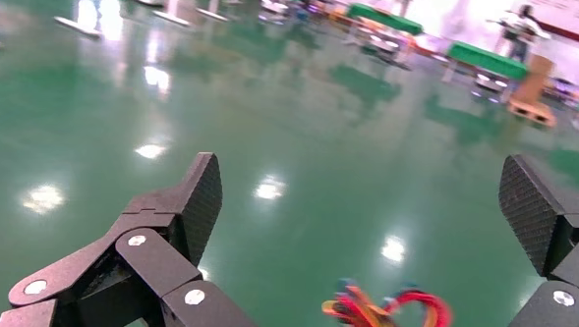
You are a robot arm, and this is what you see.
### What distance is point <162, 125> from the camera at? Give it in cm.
roughly 276.5 cm

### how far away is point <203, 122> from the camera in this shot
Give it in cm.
roughly 291.9 cm

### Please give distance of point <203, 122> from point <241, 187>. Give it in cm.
roughly 74.1 cm

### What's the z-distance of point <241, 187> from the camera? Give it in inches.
roughly 93.7 in

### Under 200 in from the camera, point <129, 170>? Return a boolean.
true

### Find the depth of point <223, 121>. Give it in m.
roughly 2.979 m

